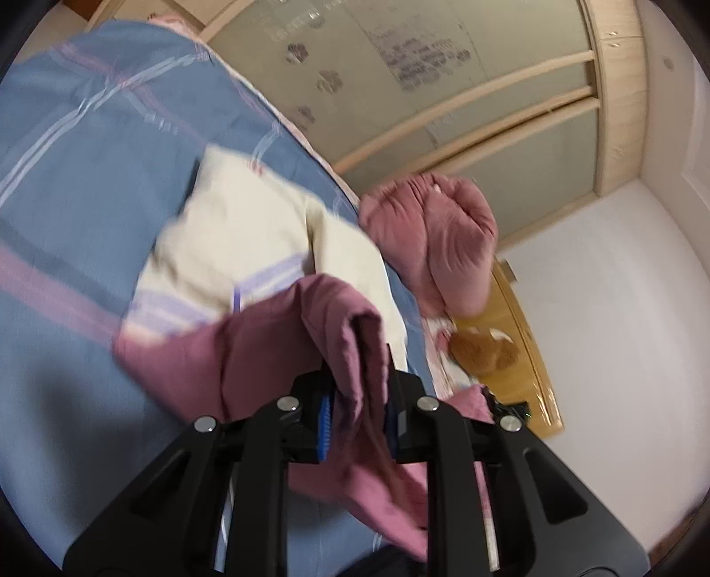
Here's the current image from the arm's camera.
Is the spot at (443,308) at less than 2 m from the camera?
Yep
Range to the spot at (297,156) (m)? Leave out the unit.
0.692
Need depth of the spot at (431,190) from the camera. In m, please. Leave out the unit.
1.002
What distance is the spot at (408,139) from the camera at (m)? Leave out the unit.
1.040
